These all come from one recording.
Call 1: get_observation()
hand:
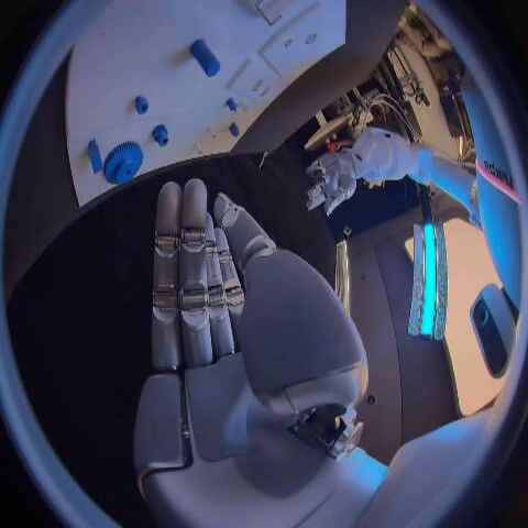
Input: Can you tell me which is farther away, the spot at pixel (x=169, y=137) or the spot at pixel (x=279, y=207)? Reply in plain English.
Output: The spot at pixel (x=279, y=207) is deeper.
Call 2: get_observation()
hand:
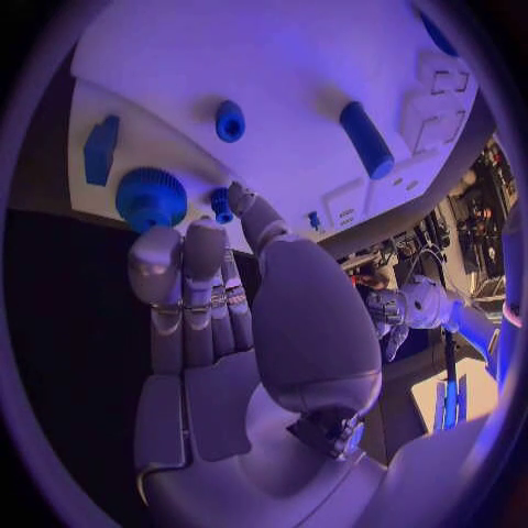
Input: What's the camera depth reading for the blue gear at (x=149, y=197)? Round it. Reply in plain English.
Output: 8 centimeters or so.
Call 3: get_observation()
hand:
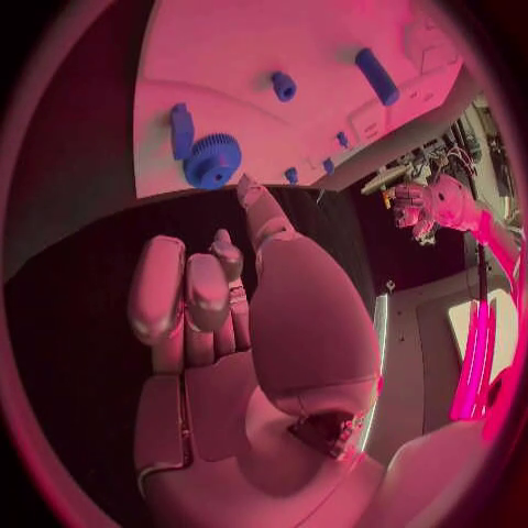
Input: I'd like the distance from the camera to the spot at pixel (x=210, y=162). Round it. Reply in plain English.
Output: It's about 12 centimeters away.
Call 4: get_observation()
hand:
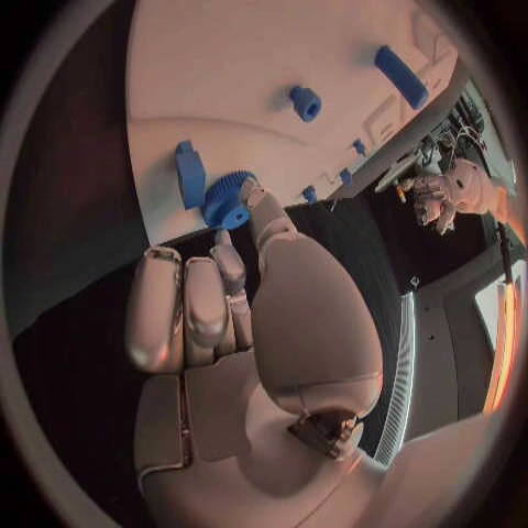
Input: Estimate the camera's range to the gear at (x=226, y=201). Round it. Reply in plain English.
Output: The gear at (x=226, y=201) sits about 11 centimeters away.
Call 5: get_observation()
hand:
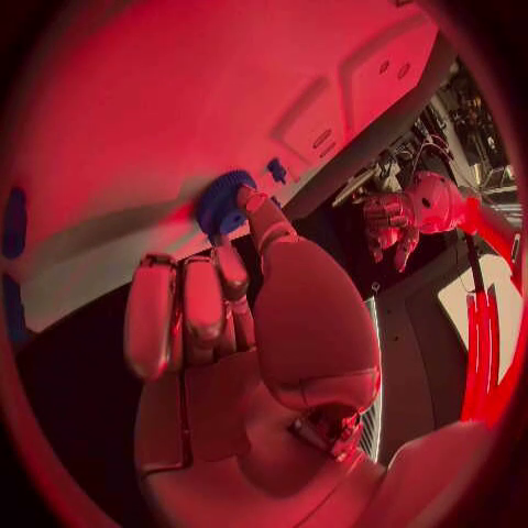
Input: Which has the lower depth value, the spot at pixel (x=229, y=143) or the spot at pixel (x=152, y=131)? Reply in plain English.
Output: The spot at pixel (x=152, y=131) is closest.
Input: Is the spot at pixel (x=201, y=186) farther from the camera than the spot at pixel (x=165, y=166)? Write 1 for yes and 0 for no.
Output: 1
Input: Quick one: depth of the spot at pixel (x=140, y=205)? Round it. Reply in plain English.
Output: That's 7 centimeters.
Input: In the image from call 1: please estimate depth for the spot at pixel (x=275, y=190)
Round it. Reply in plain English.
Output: I'd estimate 141 centimeters.
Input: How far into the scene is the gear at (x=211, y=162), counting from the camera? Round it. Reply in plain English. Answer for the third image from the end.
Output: It's roughly 12 centimeters from the lens.
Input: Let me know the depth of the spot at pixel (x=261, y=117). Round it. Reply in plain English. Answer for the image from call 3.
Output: I'd say 11 centimeters.
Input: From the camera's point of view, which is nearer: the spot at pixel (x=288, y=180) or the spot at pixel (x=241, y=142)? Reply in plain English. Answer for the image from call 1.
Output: The spot at pixel (x=241, y=142), by the look of it.
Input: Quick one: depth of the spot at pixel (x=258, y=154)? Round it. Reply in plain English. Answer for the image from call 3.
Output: The spot at pixel (x=258, y=154) sits about 16 centimeters away.
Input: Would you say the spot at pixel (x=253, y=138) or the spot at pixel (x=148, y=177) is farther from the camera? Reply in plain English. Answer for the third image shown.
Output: The spot at pixel (x=253, y=138) is the farther one.
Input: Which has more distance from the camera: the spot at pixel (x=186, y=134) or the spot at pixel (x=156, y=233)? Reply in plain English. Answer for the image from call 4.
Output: The spot at pixel (x=156, y=233) is further away.
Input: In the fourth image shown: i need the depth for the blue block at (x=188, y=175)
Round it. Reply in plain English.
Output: Depth: 6 centimeters.
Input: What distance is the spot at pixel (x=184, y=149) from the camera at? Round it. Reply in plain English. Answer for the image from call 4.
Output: 6 centimeters or so.
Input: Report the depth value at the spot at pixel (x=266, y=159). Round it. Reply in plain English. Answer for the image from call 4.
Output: 12 centimeters.
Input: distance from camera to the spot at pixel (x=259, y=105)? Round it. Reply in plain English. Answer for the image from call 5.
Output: 7 centimeters.
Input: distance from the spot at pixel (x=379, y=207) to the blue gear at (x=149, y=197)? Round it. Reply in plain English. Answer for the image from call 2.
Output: It's about 32 centimeters.
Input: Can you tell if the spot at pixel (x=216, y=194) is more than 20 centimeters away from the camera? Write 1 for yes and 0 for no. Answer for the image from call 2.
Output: 0
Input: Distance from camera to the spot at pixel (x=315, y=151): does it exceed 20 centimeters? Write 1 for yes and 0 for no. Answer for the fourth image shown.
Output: 0
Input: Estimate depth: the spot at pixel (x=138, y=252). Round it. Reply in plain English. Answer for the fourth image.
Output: Looks like 12 centimeters.
